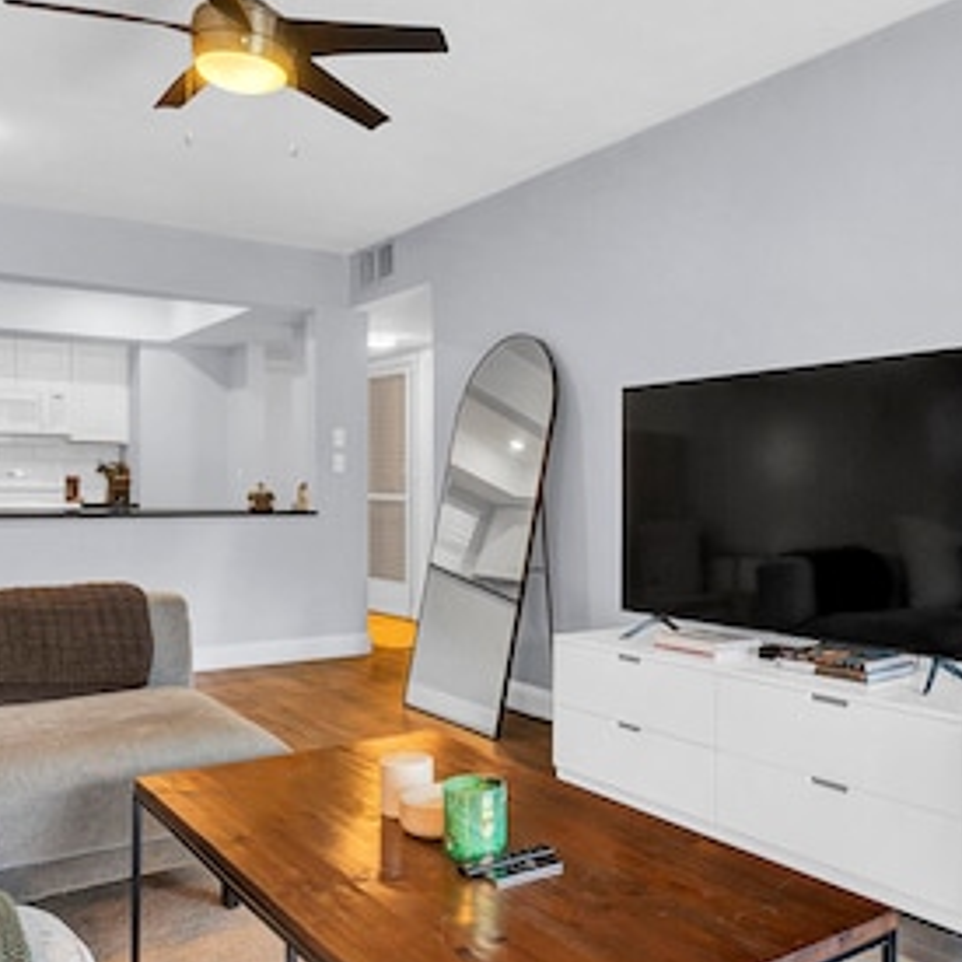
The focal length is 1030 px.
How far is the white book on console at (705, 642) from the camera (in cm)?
341.4
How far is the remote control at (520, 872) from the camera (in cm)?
164.1
